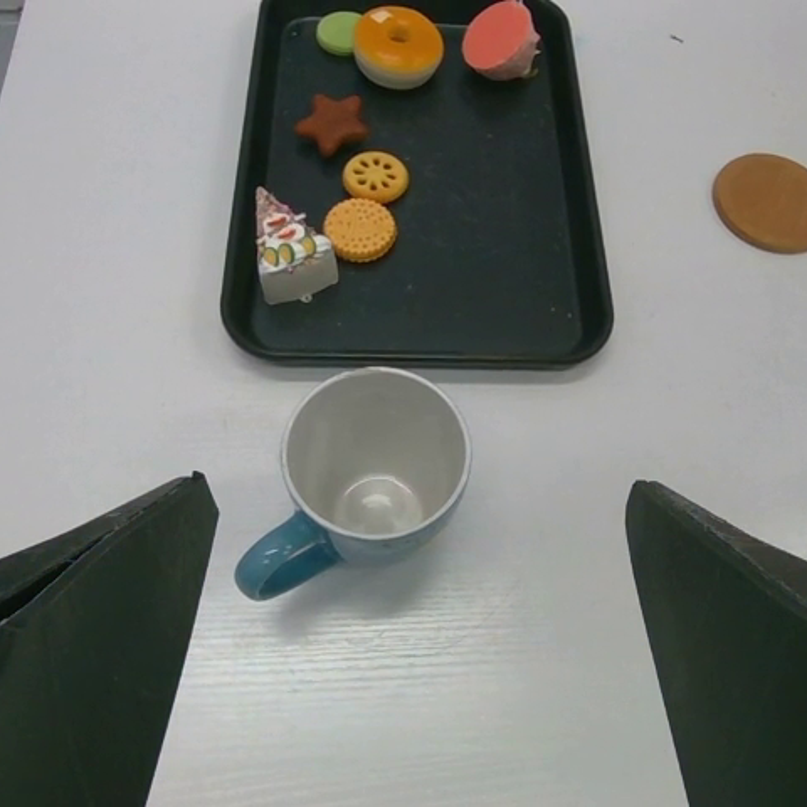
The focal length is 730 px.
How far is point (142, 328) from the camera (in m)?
0.45
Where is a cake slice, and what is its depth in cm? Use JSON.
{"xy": [288, 253], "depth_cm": 43.5}
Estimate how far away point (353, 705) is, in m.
0.37
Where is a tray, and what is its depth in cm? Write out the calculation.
Location: (479, 286)
Endpoints: (236, 184), (594, 184)
Span in the image = 594 − 236 = 358 px
Actual span ≈ 24.1 cm
Depth = focal length × actual span / span in the image = 730 × 24.1 / 358 = 49.1 cm
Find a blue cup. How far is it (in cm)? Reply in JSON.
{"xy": [375, 463], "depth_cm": 39.5}
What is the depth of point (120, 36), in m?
0.55
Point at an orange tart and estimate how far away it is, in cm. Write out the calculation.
Location: (399, 46)
Endpoints: (353, 48), (443, 48)
Span in the image = 443 − 353 = 90 px
Actual span ≈ 6.5 cm
Depth = focal length × actual span / span in the image = 730 × 6.5 / 90 = 52.7 cm
